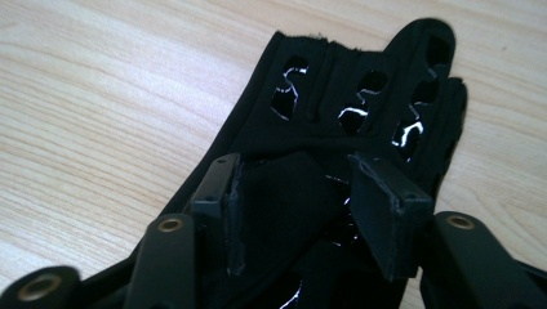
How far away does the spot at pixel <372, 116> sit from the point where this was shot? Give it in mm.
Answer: 121
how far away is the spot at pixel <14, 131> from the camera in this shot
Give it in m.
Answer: 0.136
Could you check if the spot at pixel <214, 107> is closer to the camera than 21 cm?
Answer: Yep.
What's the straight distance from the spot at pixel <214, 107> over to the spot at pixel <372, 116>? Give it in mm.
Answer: 75
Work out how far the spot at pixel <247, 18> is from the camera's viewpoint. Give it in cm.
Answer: 15.5
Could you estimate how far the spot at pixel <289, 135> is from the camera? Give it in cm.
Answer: 11.8
